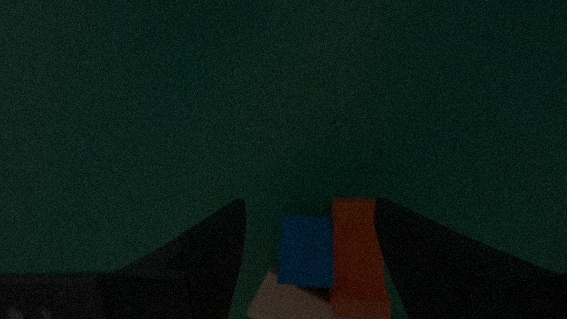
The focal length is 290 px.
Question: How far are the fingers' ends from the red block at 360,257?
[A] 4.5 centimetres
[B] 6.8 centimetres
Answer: [B] 6.8 centimetres

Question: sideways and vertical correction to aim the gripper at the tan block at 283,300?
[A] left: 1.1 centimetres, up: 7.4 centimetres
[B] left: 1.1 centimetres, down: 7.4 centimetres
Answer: [B] left: 1.1 centimetres, down: 7.4 centimetres

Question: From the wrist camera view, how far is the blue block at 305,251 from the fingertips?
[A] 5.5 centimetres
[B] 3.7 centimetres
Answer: [A] 5.5 centimetres

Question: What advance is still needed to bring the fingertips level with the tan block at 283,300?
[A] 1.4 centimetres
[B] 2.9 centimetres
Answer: [B] 2.9 centimetres

